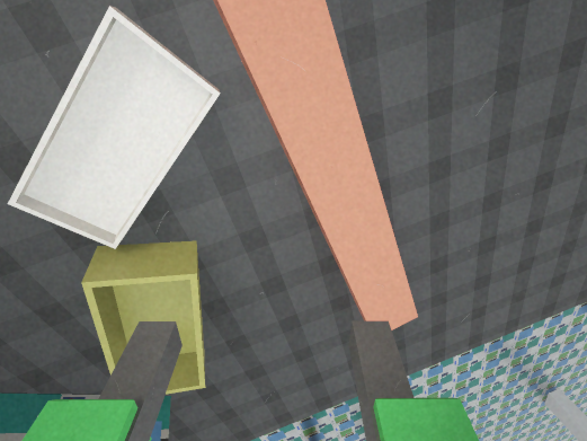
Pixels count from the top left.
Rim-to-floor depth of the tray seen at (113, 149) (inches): 0.3
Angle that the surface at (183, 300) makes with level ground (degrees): 0
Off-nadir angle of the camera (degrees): 33
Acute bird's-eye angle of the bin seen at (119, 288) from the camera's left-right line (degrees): 84
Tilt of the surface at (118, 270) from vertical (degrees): 0
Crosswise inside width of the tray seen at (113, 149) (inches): 1.5
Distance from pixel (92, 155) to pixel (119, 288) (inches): 2.8
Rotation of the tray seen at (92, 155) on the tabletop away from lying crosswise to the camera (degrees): 49
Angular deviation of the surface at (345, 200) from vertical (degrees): 90
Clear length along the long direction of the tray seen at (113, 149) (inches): 3.2
